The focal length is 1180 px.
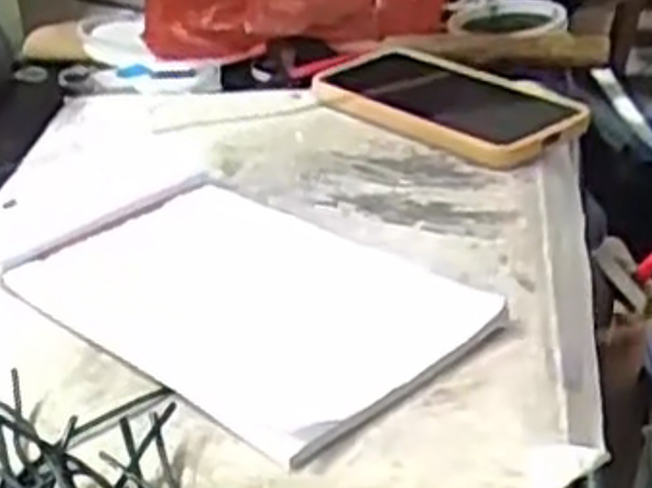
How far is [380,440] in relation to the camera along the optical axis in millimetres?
442

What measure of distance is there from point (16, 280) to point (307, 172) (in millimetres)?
180

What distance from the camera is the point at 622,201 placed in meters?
0.904

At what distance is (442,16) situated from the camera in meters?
0.931

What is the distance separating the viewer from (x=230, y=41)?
0.854 metres

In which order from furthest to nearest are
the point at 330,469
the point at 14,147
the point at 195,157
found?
the point at 14,147 > the point at 195,157 > the point at 330,469

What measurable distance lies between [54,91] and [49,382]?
1.396ft

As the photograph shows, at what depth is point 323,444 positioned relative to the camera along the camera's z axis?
438mm

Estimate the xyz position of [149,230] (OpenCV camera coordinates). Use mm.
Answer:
(-90, -7, 597)

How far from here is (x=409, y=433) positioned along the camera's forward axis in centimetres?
44.4

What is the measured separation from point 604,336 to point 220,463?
0.955 ft

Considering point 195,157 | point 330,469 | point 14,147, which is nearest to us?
point 330,469

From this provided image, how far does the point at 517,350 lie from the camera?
48.7 cm

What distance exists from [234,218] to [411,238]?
90 mm

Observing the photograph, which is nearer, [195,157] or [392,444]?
[392,444]

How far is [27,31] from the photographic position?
0.963 meters

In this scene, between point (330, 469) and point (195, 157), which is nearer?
point (330, 469)

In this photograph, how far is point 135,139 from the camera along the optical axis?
72.3cm

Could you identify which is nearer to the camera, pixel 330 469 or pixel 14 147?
pixel 330 469

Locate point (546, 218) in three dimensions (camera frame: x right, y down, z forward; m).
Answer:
(0.109, -0.012, 0.596)

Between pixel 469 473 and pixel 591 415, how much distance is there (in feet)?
0.207

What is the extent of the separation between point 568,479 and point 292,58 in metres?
0.480

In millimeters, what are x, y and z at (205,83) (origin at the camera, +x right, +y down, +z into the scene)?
(-82, -109, 807)
